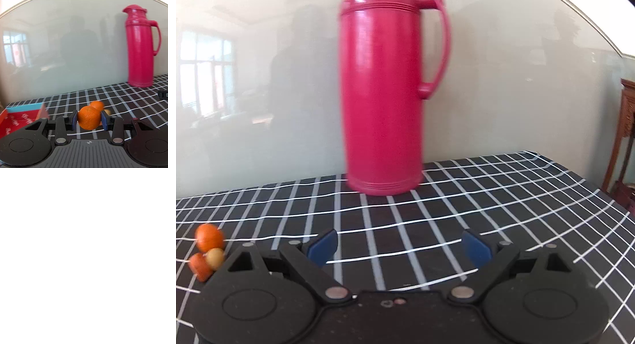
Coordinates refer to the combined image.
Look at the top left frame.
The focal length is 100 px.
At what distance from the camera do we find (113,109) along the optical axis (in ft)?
0.935

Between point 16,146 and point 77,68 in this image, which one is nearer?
point 16,146

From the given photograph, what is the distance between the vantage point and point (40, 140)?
0.180ft

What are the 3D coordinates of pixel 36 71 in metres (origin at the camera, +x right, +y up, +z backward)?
(-0.242, 0.063, -0.443)

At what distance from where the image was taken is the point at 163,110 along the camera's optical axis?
8.51 inches

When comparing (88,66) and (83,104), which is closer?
(83,104)

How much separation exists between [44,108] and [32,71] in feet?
0.886

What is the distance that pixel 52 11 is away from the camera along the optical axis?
0.350 m

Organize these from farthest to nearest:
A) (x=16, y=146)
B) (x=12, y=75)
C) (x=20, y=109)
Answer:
(x=12, y=75)
(x=20, y=109)
(x=16, y=146)

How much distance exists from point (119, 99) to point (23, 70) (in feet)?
1.564

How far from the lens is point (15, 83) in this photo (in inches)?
17.69

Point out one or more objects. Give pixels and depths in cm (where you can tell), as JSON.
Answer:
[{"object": "orange tangerine", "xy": [88, 118], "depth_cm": 11.8}, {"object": "small yellowish fruit", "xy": [107, 111]}, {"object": "tall pink thermos jug", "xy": [141, 49], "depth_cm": 33.4}, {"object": "red box", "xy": [13, 121], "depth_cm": 27.3}]

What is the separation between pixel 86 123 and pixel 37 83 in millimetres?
427

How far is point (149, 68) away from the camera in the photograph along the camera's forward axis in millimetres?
353

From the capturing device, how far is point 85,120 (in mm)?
118

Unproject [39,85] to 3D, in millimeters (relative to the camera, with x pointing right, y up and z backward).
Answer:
(-229, -4, -466)

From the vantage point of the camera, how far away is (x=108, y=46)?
0.430m

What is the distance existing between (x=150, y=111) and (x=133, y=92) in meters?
0.128
